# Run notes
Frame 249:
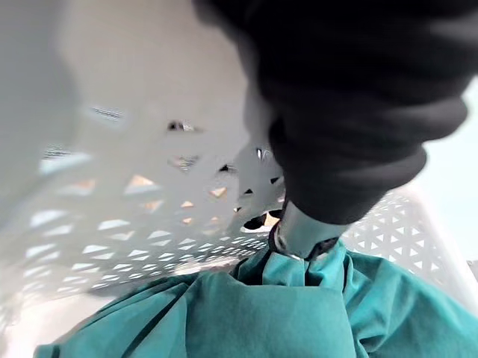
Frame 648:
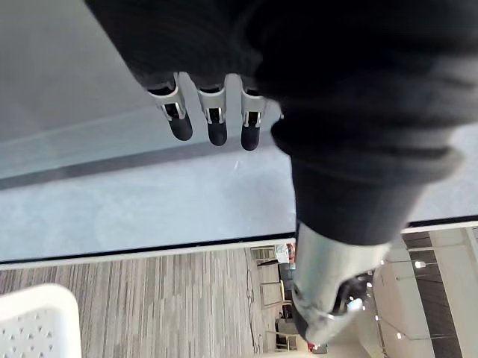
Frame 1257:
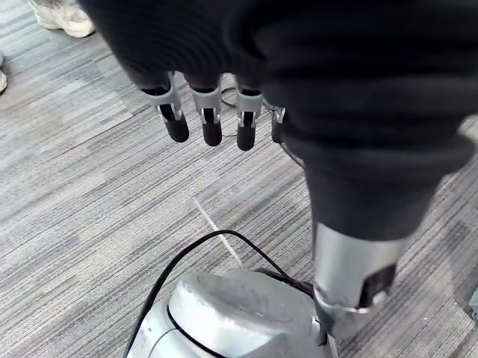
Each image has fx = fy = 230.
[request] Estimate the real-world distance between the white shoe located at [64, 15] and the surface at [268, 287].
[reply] 1.169 m
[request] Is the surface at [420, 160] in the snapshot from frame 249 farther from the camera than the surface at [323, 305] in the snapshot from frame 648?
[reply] no
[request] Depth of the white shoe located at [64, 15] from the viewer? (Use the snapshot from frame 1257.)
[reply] 0.822 m
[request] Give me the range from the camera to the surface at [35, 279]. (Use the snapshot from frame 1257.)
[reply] 0.454 m
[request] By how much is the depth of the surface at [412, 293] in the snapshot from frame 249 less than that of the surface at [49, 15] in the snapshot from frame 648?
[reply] 0.044 m
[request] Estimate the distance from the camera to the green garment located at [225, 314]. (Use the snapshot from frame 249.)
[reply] 0.085 m
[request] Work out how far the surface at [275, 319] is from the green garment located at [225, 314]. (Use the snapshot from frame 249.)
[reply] 0.019 m
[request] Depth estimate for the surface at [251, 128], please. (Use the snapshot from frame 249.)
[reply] 0.062 m
